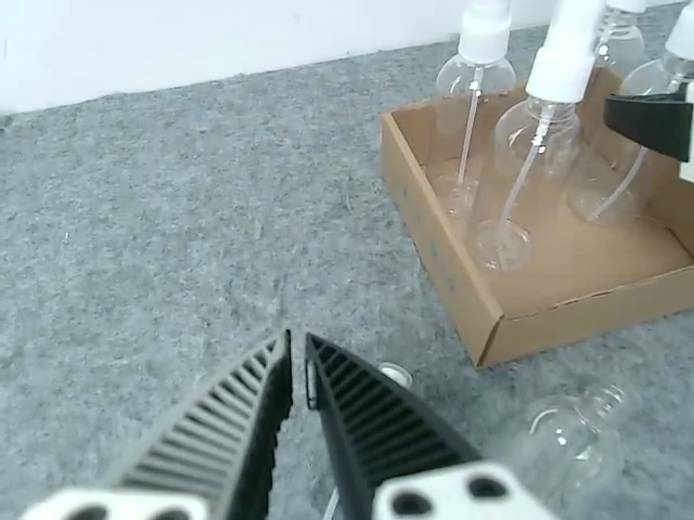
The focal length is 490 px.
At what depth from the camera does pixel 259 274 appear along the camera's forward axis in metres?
0.265

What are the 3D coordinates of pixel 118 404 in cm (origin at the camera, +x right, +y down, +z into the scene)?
(-10.7, 6.6, 23.1)

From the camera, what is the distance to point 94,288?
0.873 feet

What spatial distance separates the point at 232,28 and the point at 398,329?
27.6 cm

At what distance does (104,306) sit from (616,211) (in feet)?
0.923

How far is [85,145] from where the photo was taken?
327 mm

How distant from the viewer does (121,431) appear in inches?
8.83

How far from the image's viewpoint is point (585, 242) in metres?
0.268

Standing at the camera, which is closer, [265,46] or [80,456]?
[80,456]

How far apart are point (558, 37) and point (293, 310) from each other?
6.57 inches

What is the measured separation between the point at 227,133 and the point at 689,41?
253 mm

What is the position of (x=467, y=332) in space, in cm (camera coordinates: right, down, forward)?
(5.6, 3.2, 22.7)

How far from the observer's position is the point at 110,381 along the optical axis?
23.7cm

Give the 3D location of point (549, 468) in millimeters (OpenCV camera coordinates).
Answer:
(85, 85, 205)

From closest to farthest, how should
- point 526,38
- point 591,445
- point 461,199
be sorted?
point 591,445
point 461,199
point 526,38

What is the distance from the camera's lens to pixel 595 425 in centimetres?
21.2

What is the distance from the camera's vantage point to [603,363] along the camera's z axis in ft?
0.743

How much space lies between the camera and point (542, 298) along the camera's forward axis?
0.249m

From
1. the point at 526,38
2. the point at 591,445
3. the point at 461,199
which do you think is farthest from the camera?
the point at 526,38

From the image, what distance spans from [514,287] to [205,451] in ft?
0.663

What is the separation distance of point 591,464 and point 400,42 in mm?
326

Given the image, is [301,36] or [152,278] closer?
[152,278]

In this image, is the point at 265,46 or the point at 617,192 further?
the point at 265,46
